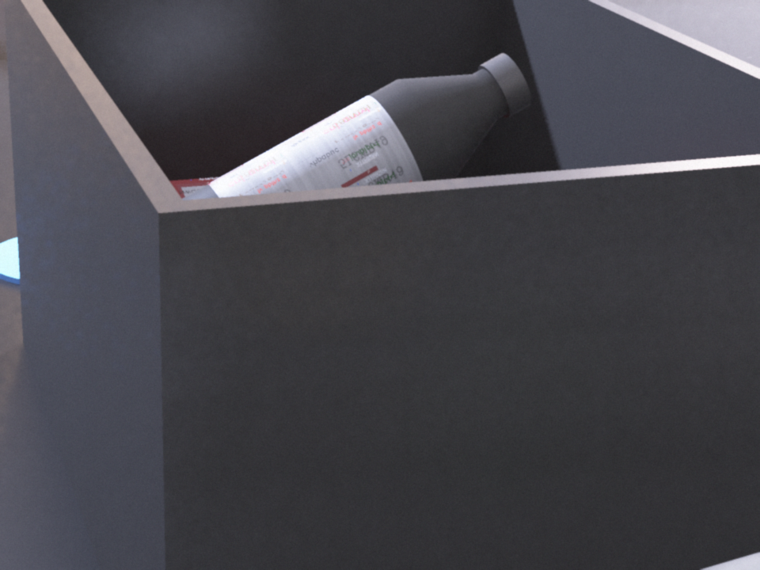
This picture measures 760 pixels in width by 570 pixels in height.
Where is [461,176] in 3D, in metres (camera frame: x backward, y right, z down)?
(-0.969, 0.051, -0.067)

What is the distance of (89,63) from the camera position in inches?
33.98

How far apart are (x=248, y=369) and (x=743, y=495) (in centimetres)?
22.0

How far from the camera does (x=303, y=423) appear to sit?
53.8 centimetres

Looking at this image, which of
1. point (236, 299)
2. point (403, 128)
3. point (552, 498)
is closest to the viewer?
point (236, 299)

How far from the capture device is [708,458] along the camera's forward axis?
607 mm

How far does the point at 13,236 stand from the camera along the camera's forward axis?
3.562 feet

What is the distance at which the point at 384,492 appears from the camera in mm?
561

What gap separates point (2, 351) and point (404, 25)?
11.98 inches

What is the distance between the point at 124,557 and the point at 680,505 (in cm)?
22.3

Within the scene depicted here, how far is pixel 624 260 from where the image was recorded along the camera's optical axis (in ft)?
1.833

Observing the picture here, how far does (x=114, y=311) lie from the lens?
59.2 centimetres

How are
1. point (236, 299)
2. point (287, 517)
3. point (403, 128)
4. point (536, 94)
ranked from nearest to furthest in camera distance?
point (236, 299)
point (287, 517)
point (403, 128)
point (536, 94)

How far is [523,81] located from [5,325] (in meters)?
0.367

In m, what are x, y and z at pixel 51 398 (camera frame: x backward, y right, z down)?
(-0.815, -0.173, 0.060)

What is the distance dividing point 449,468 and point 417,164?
225 millimetres

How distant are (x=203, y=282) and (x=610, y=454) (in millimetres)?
180

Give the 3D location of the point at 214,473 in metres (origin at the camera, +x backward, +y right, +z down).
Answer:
(-0.534, -0.057, 0.065)

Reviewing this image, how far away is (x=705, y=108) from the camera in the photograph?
724 millimetres

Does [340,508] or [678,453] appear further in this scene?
[678,453]

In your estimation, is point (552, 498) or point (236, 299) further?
point (552, 498)

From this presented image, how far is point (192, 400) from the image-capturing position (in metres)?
0.521
